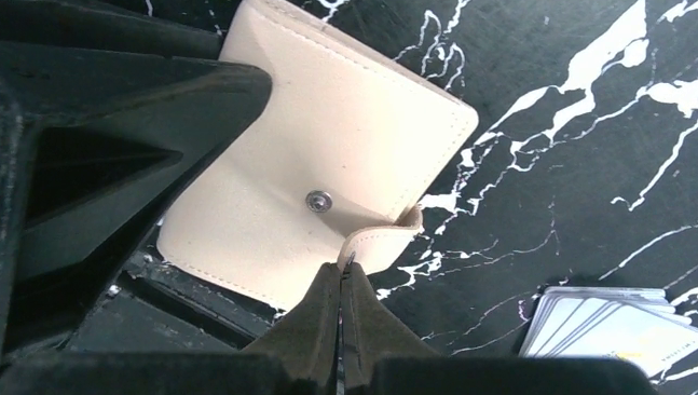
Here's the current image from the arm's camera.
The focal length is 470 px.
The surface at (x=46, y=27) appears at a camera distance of 10.1 centimetres.
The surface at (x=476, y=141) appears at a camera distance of 16.4 centimetres.
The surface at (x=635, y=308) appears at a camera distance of 20.2 centimetres.
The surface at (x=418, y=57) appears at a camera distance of 14.7 centimetres.
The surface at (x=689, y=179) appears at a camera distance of 17.1 centimetres.
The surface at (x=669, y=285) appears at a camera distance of 20.6 centimetres.
